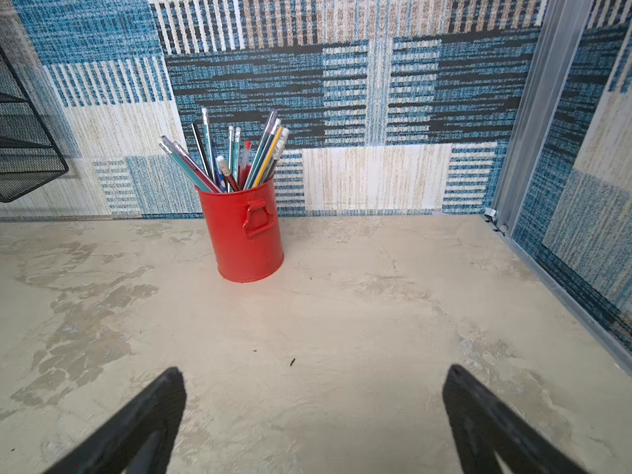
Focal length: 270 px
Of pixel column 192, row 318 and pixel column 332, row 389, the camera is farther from pixel column 192, row 318.
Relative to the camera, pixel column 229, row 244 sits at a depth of 32.1 cm.
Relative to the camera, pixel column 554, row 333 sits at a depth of 27.9 cm.
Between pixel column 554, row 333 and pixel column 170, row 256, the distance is 49.9 cm.
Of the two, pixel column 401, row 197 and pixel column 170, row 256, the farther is pixel column 401, row 197.
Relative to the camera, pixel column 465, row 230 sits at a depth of 45.3 cm.
